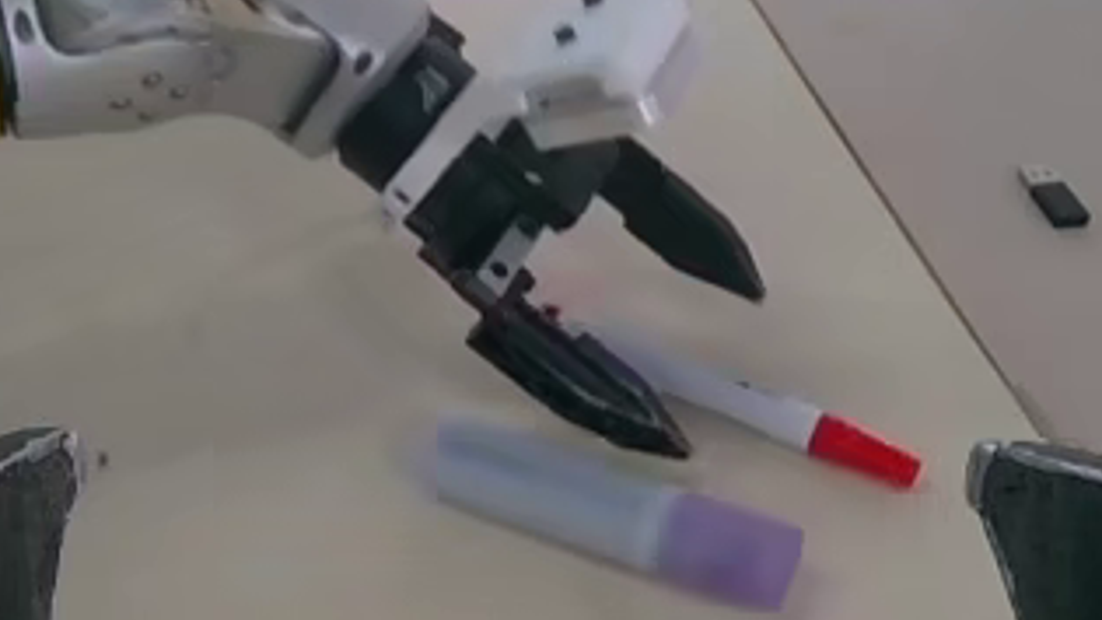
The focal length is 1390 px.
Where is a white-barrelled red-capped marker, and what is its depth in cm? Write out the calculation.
Pixel: (774, 415)
Opposite edges: (599, 339), (917, 475)
Apparent size = √((917 − 599)² + (475 − 339)²) = 346 px
True size ≈ 10.4 cm
Depth = focal length × true size ÷ apparent size = 1390 × 10.4 ÷ 346 = 41.8 cm
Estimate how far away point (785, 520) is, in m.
0.395
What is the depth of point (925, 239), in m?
0.491
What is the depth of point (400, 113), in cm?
39.9
